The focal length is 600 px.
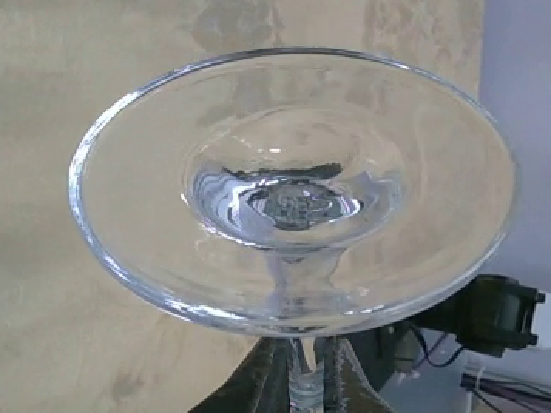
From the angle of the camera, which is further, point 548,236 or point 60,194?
point 548,236

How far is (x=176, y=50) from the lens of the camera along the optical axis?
359mm

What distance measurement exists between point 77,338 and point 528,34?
761mm

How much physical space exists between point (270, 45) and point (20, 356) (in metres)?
0.26

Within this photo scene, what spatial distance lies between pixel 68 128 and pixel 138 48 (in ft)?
0.20

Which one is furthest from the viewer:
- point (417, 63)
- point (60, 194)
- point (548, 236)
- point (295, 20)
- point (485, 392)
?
point (485, 392)

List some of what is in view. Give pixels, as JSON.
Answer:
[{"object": "wine glass", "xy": [292, 202]}]

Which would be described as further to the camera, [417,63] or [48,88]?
[417,63]

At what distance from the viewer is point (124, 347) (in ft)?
1.15

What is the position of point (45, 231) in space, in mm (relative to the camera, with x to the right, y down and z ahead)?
(-109, 13, 300)

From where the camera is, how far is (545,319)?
61.6 cm

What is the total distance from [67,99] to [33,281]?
3.49 inches

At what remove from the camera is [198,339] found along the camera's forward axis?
1.329 ft

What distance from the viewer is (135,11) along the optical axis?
0.33 metres

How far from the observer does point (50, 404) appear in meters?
0.31

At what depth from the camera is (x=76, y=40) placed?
30.3 centimetres

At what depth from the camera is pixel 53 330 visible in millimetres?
310

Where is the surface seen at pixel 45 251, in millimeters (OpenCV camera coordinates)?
(-110, 22, 301)
